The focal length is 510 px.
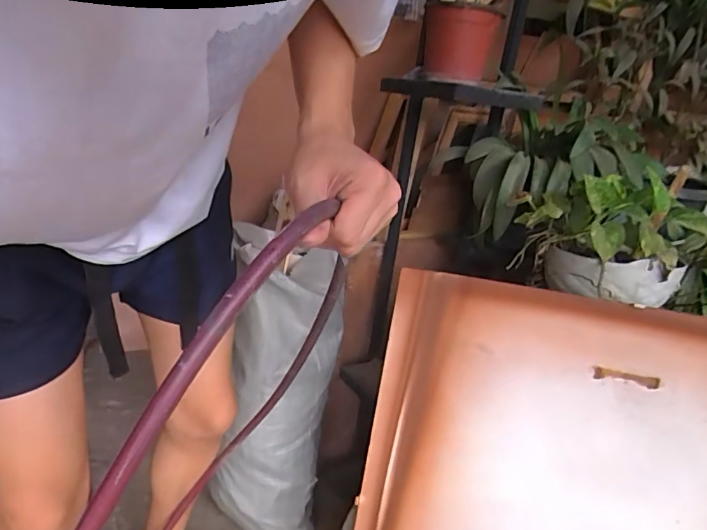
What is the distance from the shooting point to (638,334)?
66.4 centimetres

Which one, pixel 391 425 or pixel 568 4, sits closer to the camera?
pixel 391 425

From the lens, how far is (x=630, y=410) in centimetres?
70.7

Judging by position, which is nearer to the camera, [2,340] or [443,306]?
[2,340]

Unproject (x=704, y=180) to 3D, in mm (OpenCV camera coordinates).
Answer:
(803, -193, 1216)

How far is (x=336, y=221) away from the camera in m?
0.343

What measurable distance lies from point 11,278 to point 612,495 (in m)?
0.798

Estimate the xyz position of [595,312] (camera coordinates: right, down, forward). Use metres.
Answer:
(0.314, 0.062, 0.677)

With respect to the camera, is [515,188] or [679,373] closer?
[679,373]

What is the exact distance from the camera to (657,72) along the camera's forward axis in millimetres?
1236

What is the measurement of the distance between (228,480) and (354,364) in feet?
1.220

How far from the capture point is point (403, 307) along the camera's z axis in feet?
2.305

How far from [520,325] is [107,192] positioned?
0.541 meters

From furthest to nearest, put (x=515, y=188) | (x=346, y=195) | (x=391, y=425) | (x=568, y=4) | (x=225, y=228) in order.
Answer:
(x=568, y=4), (x=515, y=188), (x=391, y=425), (x=225, y=228), (x=346, y=195)

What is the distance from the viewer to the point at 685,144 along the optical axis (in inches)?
50.38

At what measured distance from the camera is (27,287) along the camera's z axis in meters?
0.466

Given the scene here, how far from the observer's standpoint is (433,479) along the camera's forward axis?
74.3 cm

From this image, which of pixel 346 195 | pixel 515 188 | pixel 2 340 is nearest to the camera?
pixel 346 195

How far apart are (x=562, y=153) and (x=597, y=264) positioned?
230mm

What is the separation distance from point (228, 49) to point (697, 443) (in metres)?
0.753

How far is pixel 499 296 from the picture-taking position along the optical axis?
687 millimetres

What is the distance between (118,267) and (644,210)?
0.695m

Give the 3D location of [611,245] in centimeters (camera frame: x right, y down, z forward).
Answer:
(34.5, -2.6, 70.3)
